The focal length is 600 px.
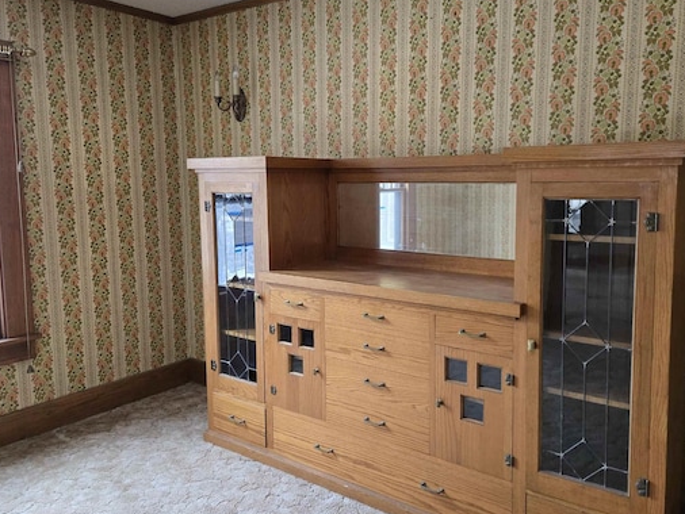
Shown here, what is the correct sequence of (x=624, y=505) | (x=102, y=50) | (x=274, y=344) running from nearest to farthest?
(x=624, y=505)
(x=274, y=344)
(x=102, y=50)

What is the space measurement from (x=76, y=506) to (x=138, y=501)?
0.86 ft

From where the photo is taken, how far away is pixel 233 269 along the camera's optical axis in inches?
125

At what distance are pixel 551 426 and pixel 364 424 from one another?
838mm

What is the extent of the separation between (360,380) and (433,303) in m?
0.55

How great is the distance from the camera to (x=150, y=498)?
109 inches

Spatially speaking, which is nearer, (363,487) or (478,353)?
(478,353)

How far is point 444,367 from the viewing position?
7.76ft

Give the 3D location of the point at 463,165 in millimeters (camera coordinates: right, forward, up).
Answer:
(560, 2737, 422)

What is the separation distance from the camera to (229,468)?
303 cm

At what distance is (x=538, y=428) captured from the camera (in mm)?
2156

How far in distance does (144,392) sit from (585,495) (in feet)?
9.52

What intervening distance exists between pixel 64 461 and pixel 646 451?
108 inches

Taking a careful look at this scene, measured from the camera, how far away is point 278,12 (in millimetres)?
3494

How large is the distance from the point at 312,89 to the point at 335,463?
2.01 metres

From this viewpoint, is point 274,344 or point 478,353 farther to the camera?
point 274,344

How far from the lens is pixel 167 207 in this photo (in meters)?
4.12

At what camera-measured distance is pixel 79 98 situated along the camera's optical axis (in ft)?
11.7

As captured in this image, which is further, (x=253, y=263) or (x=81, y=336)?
(x=81, y=336)

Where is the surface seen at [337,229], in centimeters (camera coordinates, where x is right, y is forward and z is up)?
(-2, 329, 15)

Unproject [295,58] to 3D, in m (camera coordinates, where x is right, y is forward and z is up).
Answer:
(-0.27, 3.45, 1.15)

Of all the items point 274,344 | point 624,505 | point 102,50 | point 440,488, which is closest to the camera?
point 624,505

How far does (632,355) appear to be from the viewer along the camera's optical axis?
1954mm
